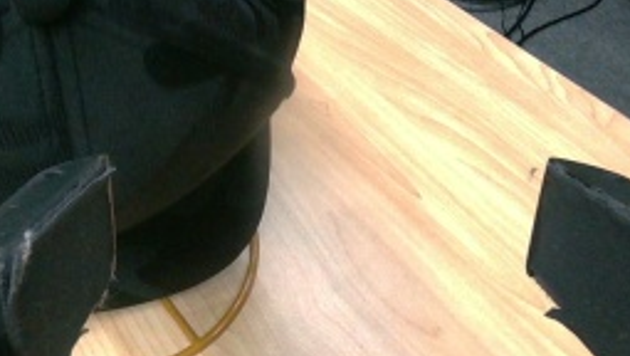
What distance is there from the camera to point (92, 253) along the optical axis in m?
0.083

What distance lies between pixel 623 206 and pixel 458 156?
0.321 m

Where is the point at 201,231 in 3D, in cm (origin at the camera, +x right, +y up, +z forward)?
(-6.1, -2.8, 28.4)

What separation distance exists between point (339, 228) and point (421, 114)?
12.7 cm

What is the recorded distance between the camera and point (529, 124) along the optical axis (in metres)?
0.423

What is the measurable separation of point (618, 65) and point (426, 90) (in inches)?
49.69

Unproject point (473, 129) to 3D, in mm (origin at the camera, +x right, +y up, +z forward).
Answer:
(117, 36, 413)

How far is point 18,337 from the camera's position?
6.3cm

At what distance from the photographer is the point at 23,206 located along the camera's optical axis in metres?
0.072

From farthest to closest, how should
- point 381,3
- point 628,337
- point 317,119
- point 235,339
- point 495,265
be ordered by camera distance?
1. point 381,3
2. point 317,119
3. point 495,265
4. point 235,339
5. point 628,337

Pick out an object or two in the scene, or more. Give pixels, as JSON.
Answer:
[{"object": "ring", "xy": [179, 354]}]

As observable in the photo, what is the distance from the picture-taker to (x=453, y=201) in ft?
1.211

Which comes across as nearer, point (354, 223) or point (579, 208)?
point (579, 208)

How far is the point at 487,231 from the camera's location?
1.170 feet

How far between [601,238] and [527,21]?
163.0 centimetres

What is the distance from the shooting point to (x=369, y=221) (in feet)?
1.153

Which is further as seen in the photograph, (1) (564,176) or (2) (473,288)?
(2) (473,288)

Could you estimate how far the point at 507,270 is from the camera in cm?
34.0
